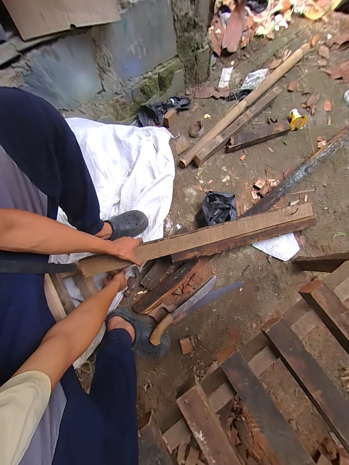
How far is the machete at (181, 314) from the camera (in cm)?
65.6
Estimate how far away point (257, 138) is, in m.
0.81
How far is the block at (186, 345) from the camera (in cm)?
65.5
